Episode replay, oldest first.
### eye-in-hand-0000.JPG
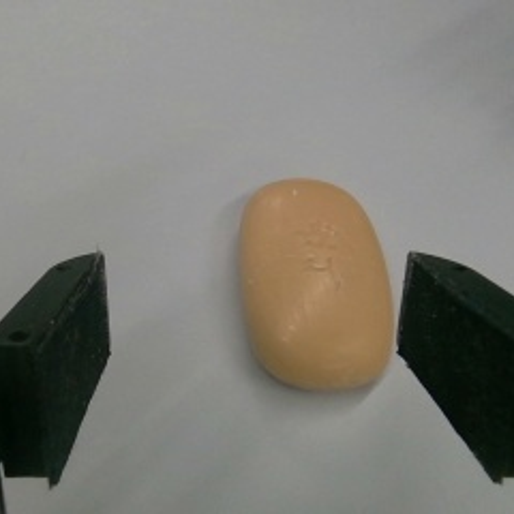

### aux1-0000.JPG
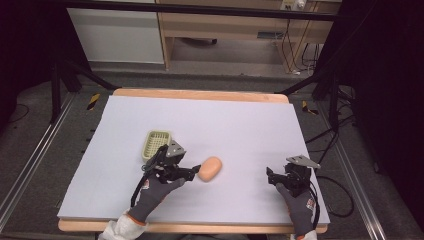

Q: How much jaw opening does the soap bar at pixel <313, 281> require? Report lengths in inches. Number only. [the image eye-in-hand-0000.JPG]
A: 2.2
